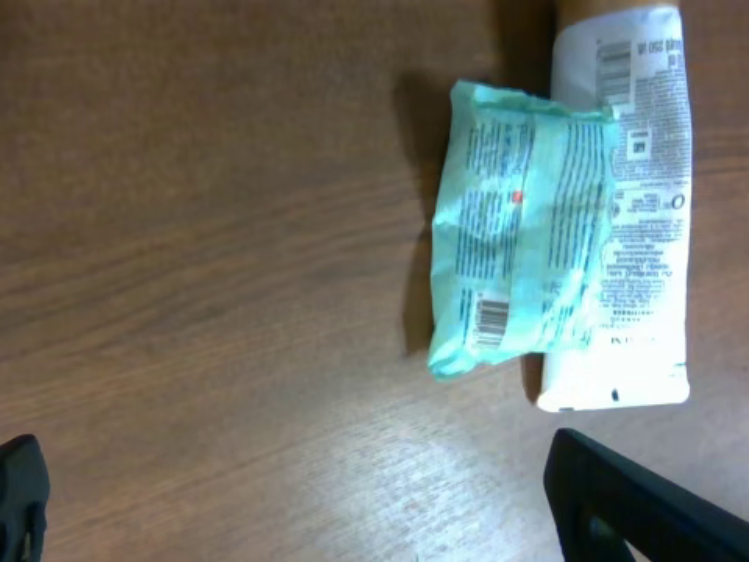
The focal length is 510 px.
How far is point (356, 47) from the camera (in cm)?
21.0
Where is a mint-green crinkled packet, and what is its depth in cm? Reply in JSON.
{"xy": [525, 200], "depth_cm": 21.2}
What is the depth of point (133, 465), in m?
0.186
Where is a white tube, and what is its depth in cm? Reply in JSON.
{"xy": [618, 52], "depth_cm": 21.7}
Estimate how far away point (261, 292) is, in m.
0.201
